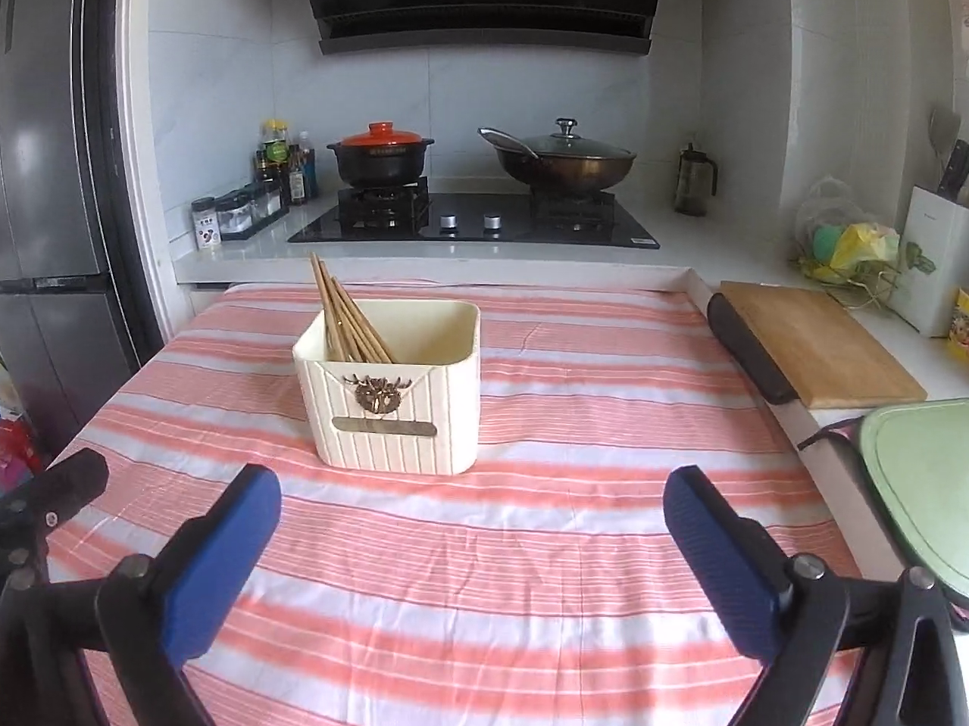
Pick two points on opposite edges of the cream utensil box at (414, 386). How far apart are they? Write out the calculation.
True span ≈ 15.7 cm
Opposite edges: (300, 385), (478, 387)
Span in pixels = √((478 - 300)² + (387 - 385)²) = 178 px
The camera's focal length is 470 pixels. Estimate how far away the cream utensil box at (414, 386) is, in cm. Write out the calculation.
Distance from the camera = focal length · true span / span in pixels = 470 · 15.7 / 178 = 41.5 cm
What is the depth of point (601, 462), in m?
0.433
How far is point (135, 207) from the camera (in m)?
0.719
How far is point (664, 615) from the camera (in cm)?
28.0
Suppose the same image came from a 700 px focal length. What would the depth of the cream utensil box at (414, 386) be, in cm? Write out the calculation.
Distance from the camera = focal length · true span / span in pixels = 700 · 15.7 / 178 = 61.7 cm
